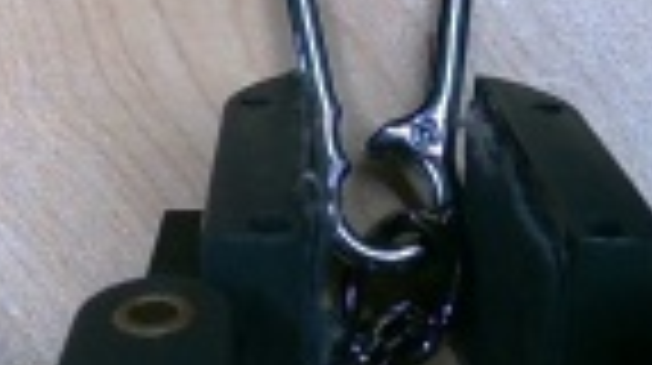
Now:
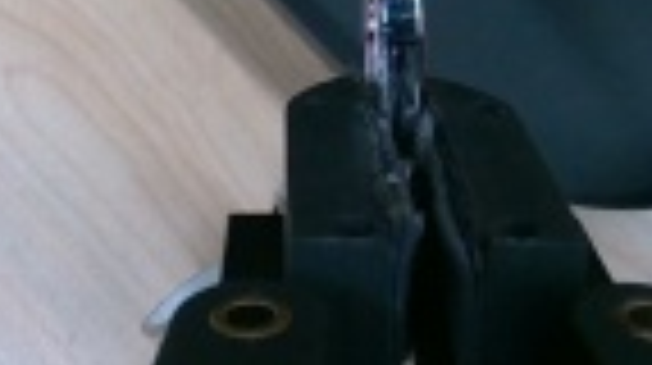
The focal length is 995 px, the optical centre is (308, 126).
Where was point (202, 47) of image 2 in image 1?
out of view
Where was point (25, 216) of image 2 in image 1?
hidden
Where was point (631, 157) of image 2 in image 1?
out of view
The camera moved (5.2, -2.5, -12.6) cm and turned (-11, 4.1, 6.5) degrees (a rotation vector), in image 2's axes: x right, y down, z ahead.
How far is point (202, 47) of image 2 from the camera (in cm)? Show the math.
Same point in image 1: out of view, so can't triangulate
Depth ≈ 24.0 cm
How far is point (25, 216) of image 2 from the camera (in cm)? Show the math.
Same point in image 1: hidden, so can't triangulate
Depth ≈ 23.7 cm
